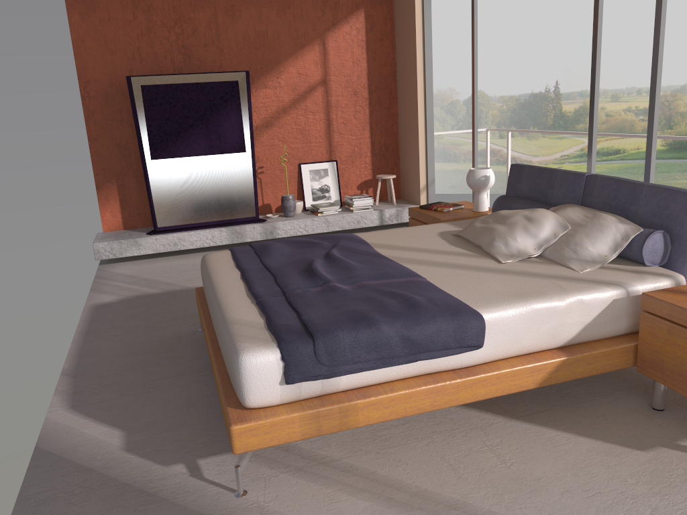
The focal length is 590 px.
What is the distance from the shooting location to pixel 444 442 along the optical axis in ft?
8.62

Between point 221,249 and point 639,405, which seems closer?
point 639,405

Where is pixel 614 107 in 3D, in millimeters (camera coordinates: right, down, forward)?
(9537, -5270, 20909)

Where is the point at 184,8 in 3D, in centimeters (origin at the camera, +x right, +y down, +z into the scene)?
(-165, -260, 620)

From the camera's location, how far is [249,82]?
6217 mm

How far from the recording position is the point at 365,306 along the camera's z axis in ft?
8.61

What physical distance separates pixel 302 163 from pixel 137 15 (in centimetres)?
229

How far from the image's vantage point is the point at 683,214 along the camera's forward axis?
2998 millimetres

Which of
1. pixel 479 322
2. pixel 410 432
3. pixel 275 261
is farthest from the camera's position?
pixel 275 261

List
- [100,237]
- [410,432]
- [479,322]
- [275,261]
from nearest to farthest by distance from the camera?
[479,322]
[410,432]
[275,261]
[100,237]

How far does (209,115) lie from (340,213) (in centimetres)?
175

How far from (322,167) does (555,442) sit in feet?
16.2

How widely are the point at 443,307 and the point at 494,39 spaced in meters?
21.5

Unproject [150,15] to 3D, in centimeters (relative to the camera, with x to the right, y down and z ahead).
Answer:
(-198, -249, 612)

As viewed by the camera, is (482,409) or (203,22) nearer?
(482,409)

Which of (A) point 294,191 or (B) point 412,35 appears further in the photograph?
(A) point 294,191

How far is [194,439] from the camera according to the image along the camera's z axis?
2.77 meters

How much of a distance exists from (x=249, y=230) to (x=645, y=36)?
19039 millimetres

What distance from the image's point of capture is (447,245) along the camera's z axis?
3.73 meters

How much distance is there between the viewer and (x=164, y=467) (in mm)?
2571

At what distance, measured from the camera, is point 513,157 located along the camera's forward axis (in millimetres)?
22619

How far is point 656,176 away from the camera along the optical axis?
20962mm

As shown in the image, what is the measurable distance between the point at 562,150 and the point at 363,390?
21471mm
